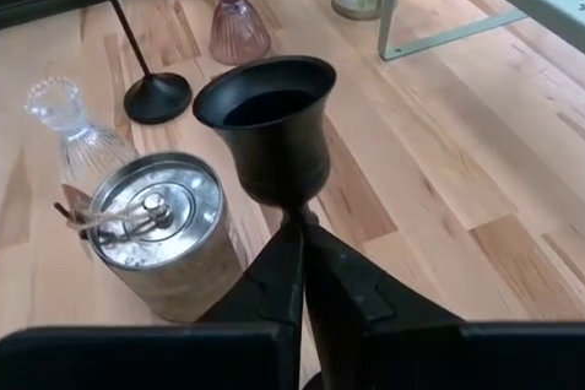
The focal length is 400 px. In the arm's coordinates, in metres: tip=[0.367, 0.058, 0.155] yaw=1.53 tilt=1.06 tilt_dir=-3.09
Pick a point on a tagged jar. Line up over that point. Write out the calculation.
Tagged jar: at (153, 231)
Spot straight below the gripper: (308, 237)
Offset right in the picture ≈ -0.084 m
Offset up in the picture ≈ 0.053 m
Picture right, in the arm's axes = (cos(yaw), sin(yaw)) = (cos(1.53), sin(1.53)) = (0.041, 0.999)
Picture up, in the arm's axes = (-sin(yaw), cos(yaw)) = (-0.999, 0.041)
Move = offset right · picture right + offset up · picture up = -0.084 · (0.041, 0.999) + 0.053 · (-0.999, 0.041) = (-0.056, -0.082) m
Goal = tip + move = (0.367, 0.058) + (-0.056, -0.082) = (0.311, -0.024) m
Length of the move = √((-0.056)² + (-0.082)²) = 0.099 m
Already lined up (within 0.02 m)? 0.099 ≥ 0.02, so no
